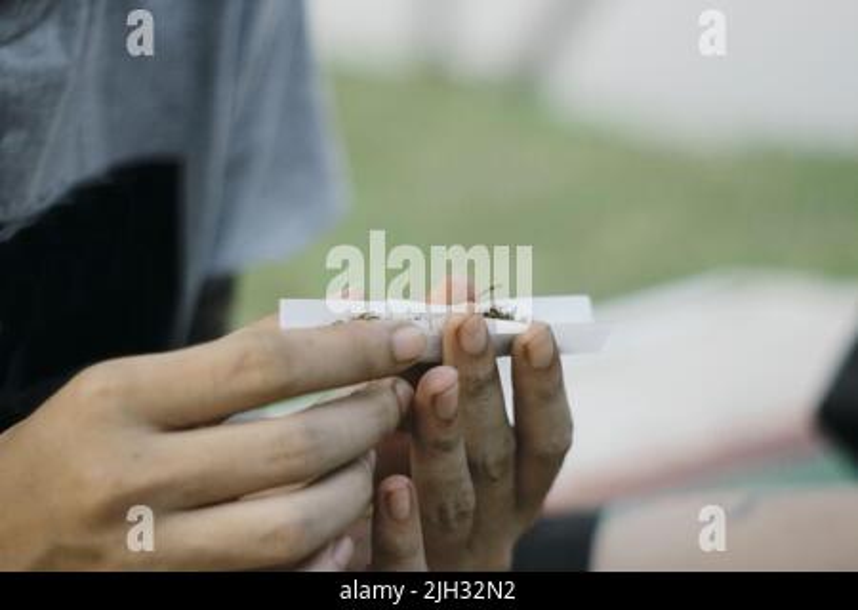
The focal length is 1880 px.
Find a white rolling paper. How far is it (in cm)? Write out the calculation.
Position in the image: (433, 319)
Opposite edges: (281, 311), (605, 326)
Size in the image = sqrt((605 - 281)^2 + (326 - 311)^2) = 324 px
Real size ≈ 10.2 cm
Depth = focal length * real size / size in the image = 1880 * 10.2 / 324 = 59.2 cm
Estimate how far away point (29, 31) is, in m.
0.595
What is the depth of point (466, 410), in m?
0.596
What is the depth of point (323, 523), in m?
0.551
